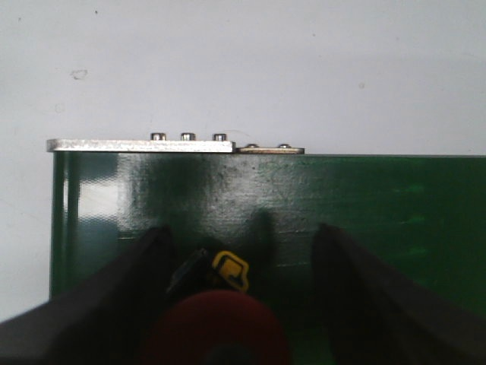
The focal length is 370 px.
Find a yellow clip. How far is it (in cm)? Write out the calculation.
Location: (228, 265)
Edge pixels: (214, 258), (247, 280)
Size in pixels = √((247 - 214)² + (280 - 258)²) = 40 px
Real size ≈ 1.8 cm
Depth = focal length · real size / size in pixels = 370 · 1.8 / 40 = 16.6 cm
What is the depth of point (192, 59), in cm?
23.8
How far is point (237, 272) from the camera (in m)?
0.165
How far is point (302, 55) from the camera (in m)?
0.249
